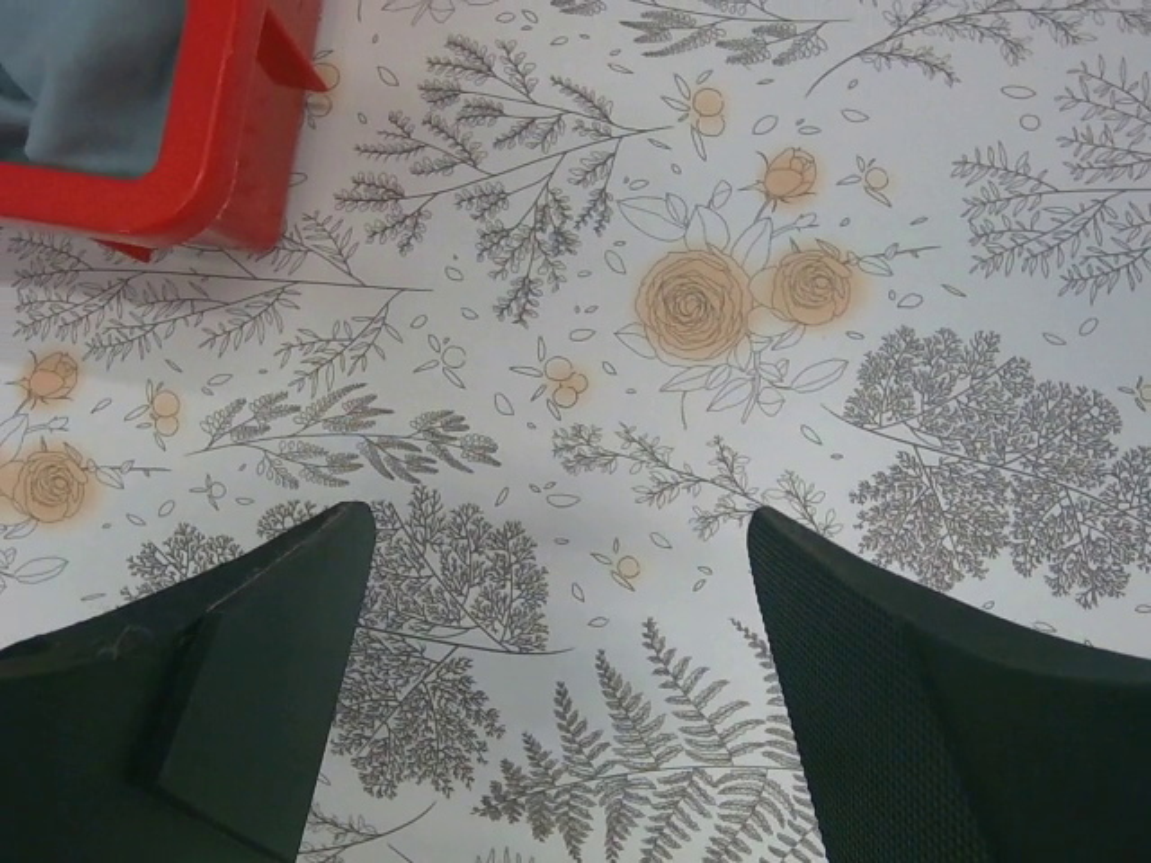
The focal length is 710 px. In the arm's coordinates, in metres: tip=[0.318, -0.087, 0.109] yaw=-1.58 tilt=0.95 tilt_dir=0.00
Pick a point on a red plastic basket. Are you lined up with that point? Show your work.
Red plastic basket: pixel (213, 189)
Going straight down, the gripper lands at: (562, 509)
Error right in the picture ≈ -0.087 m
Error up in the picture ≈ 0.082 m
Picture right, in the arm's axes = (cos(yaw), sin(yaw)) = (cos(-1.58), sin(-1.58)) = (-0.009, -1.000)
Picture up, in the arm's axes = (-sin(yaw), cos(yaw)) = (1.000, -0.009)
Move = error right · picture right + error up · picture up = -0.087 · (-0.009, -1.000) + 0.082 · (1.000, -0.009) = (0.083, 0.086) m
New position = tip + move = (0.318, -0.087) + (0.083, 0.086) = (0.401, -0.001) m
Length of the move = √(0.083² + 0.086²) = 0.120 m
Lined up (within 0.02 m)? 0.120 ≥ 0.02, so no
